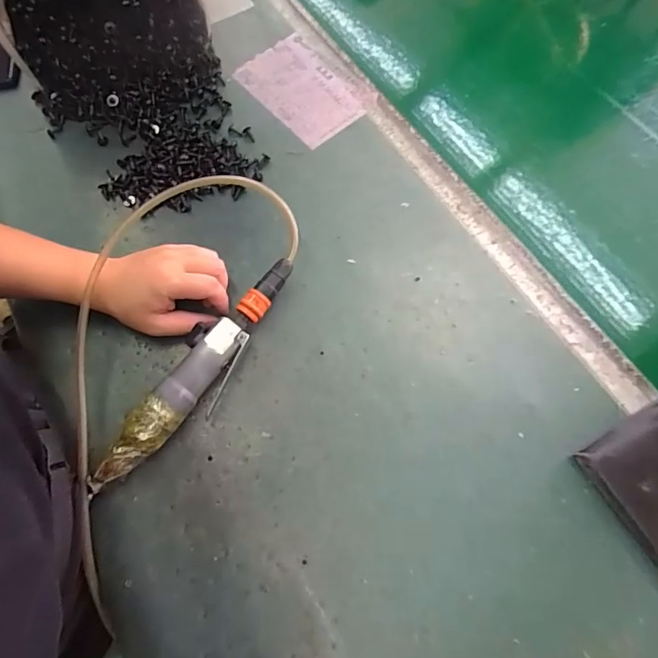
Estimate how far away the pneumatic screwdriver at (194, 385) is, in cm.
45.7
